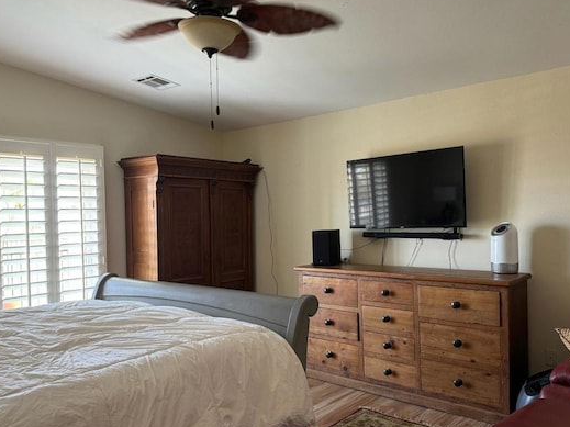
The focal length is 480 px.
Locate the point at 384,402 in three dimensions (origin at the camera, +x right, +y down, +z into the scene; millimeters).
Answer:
(721, 1363, 3436)

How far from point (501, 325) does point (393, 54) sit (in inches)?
73.8

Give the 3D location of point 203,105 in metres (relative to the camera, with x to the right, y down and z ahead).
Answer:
(-0.79, -1.05, 4.74)

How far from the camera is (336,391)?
12.0ft

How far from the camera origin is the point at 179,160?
4389 millimetres

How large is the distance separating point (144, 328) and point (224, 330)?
15.4 inches

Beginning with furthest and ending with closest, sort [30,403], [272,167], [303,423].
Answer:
[272,167], [303,423], [30,403]

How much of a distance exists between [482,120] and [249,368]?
104 inches

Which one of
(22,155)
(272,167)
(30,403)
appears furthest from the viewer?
(272,167)

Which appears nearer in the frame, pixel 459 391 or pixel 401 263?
pixel 459 391

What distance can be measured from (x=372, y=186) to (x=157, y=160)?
73.5 inches

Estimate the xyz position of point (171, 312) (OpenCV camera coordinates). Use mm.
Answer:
(-597, 522, 2533)

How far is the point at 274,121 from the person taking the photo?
16.3ft

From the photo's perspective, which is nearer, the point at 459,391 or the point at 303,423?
the point at 303,423

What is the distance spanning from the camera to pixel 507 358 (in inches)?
117

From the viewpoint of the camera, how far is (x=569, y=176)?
321 centimetres

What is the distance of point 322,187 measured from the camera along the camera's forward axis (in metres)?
4.61

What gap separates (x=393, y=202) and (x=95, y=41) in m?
2.51

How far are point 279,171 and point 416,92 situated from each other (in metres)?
1.65

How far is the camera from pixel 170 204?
439 cm

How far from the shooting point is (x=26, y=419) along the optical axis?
4.54 feet

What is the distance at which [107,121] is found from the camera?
457cm
